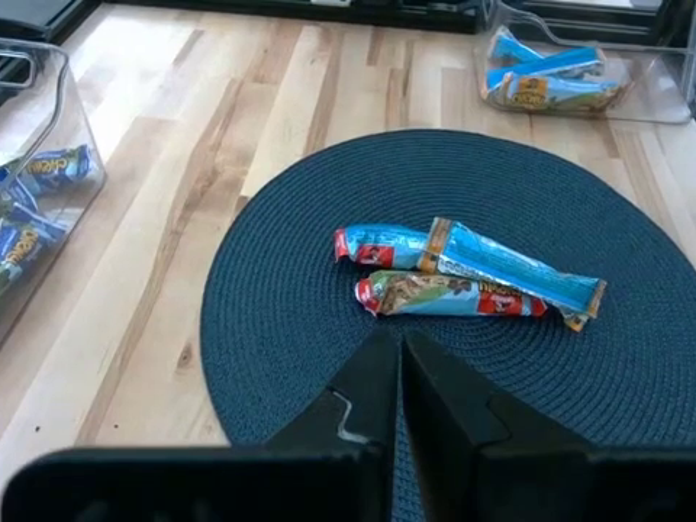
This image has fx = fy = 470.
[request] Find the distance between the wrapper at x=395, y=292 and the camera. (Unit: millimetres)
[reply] Around 329mm
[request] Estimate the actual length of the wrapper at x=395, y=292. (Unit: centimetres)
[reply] Around 11.9cm
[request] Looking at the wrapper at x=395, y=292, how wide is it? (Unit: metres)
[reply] Around 0.027m
